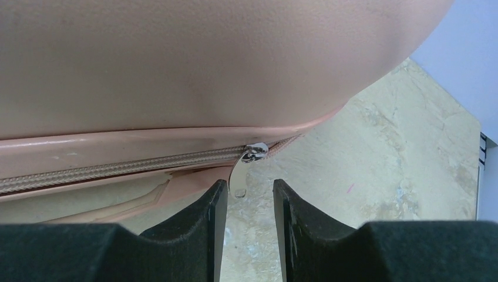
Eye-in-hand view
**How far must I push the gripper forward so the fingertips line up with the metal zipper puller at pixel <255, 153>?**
0.8 centimetres.

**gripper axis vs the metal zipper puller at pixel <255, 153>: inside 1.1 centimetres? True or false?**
False.

